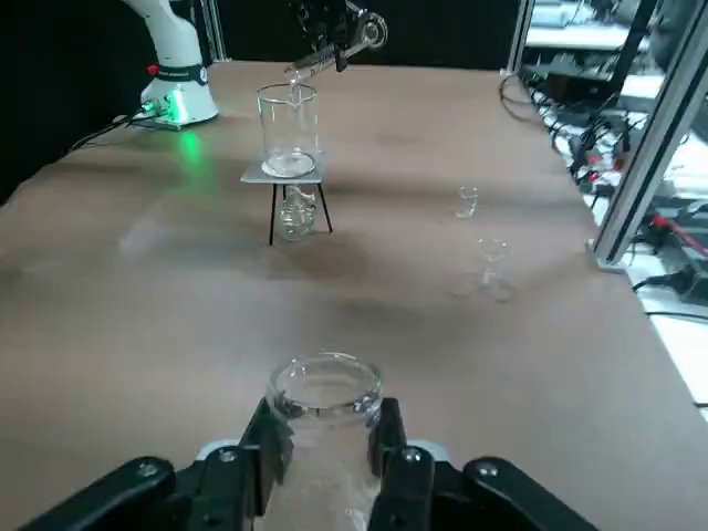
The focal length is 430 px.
[request] Please report the distance between the lens and the conical flask at column 328, row 420. Report lengths in cm. Answer in JSON.
[reply] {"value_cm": 13}
[request] Which is the far one, the spot at column 278, row 410 or the spot at column 407, row 68? Answer in JSON.
[reply] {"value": "spot at column 407, row 68"}
[request] Hey, which is nearer the camera, the spot at column 458, row 154 or the spot at column 445, row 23? Answer in JSON.
[reply] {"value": "spot at column 458, row 154"}
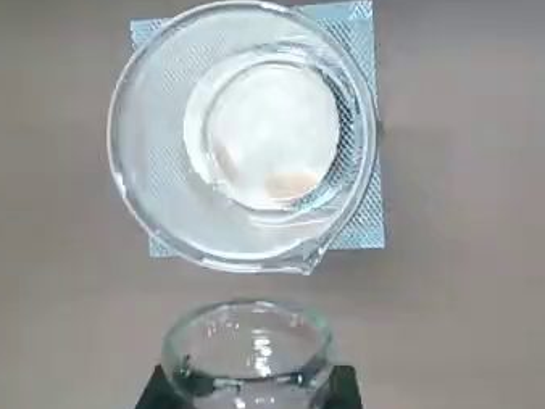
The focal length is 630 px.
[request] Please report the distance between the lens and the spot at column 478, row 248. Report lengths in cm. Answer in JSON.
[reply] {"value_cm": 45}
[request] Which is the far one, the white disc at column 263, row 131 or the spot at column 437, row 44? Answer in JSON.
[reply] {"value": "spot at column 437, row 44"}
[request] Hey, which is nearer the camera, the spot at column 249, row 369 or the spot at column 450, row 100? Answer in JSON.
[reply] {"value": "spot at column 249, row 369"}
